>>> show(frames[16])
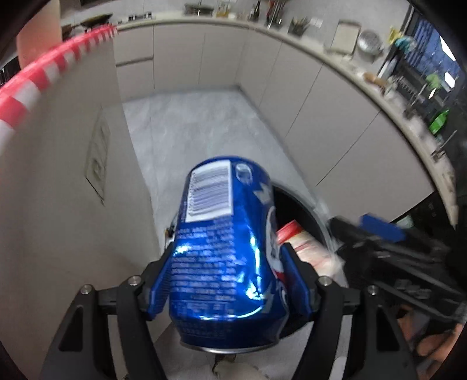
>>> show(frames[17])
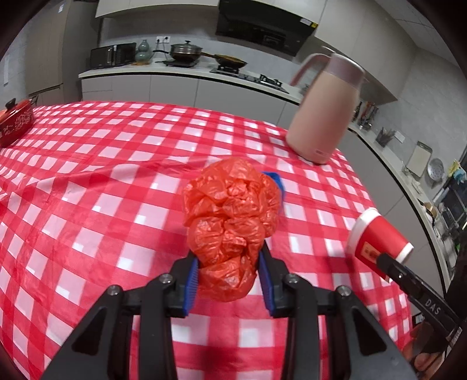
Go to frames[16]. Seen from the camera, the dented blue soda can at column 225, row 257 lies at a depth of 7.4 cm.
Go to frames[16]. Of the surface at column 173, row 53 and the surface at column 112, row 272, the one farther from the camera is the surface at column 173, row 53.
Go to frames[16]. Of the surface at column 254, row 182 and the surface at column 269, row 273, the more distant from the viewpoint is the surface at column 254, row 182.
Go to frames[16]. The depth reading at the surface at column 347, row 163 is 79.7 cm.
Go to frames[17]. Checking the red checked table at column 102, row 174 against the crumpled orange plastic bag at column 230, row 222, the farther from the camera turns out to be the red checked table.
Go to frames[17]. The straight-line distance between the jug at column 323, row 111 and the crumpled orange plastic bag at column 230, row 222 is 33.2 cm.
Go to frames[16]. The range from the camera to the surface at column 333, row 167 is 90.1 cm.
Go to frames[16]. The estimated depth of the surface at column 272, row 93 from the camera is 118.8 cm.
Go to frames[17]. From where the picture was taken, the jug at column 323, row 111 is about 29.0 cm away.
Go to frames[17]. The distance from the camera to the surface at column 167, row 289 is 6.8 cm.
